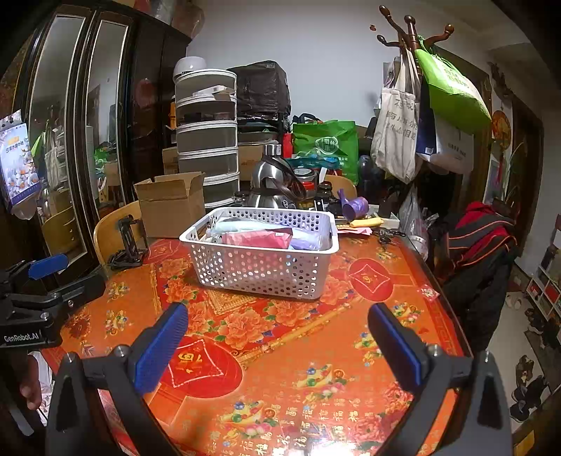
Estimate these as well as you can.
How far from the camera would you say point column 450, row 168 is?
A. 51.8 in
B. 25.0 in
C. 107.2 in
B. 25.0 in

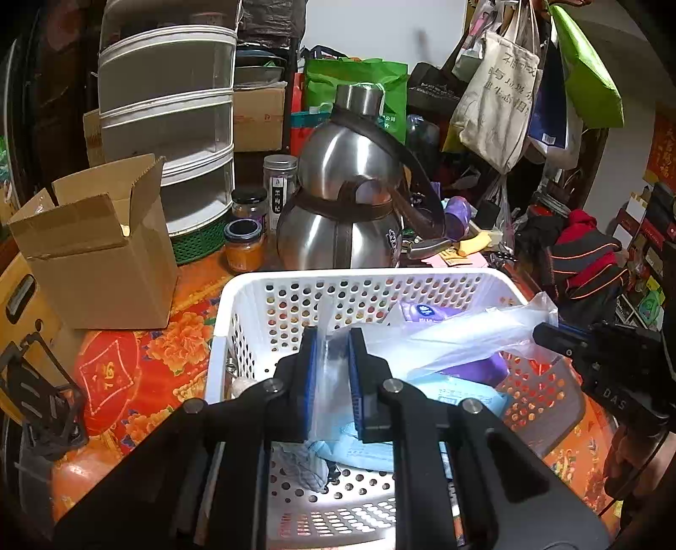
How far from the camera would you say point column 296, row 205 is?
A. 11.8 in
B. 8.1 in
A. 11.8 in

